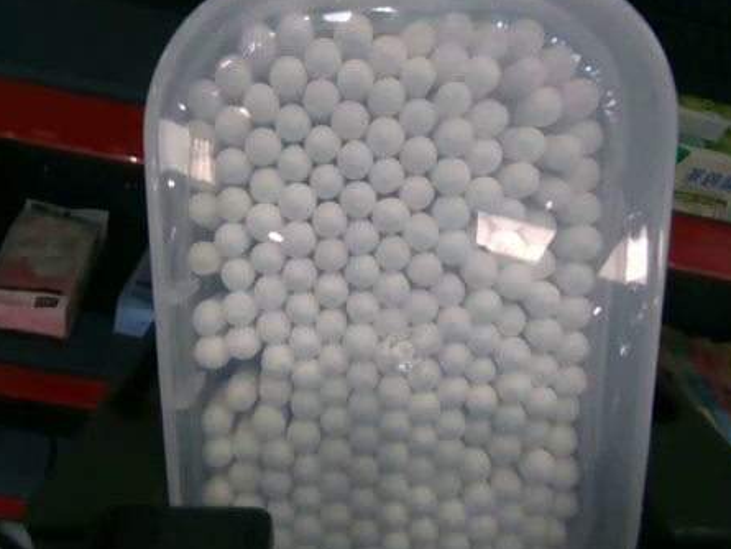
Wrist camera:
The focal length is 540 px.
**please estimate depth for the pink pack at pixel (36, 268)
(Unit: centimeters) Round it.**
Around 68 cm.

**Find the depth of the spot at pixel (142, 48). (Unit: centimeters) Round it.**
Maybe 38 cm.

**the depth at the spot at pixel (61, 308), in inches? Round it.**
Depth: 25 in.

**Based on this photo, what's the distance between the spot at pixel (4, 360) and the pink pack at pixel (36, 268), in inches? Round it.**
Close to 5 in.

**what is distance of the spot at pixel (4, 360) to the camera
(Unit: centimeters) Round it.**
I'd say 62 cm.

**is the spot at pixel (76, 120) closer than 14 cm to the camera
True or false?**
false

